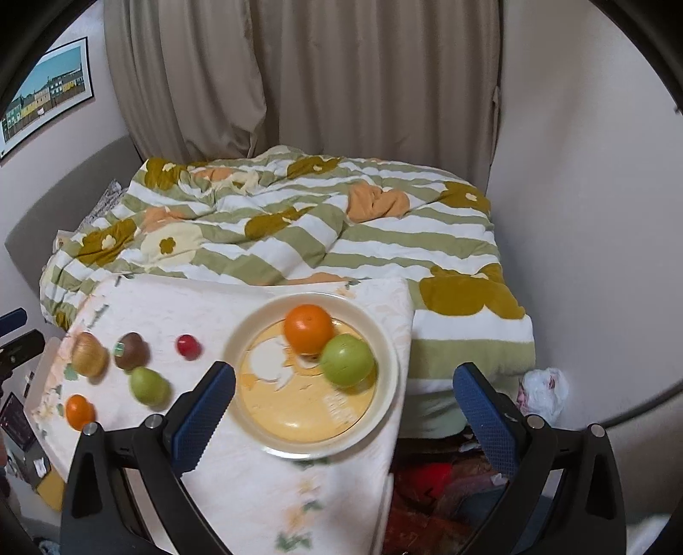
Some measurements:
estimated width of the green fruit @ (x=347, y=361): 5.2 centimetres
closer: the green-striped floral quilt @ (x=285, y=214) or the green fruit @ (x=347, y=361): the green fruit
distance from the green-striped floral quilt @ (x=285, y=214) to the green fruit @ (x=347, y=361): 64.3 centimetres
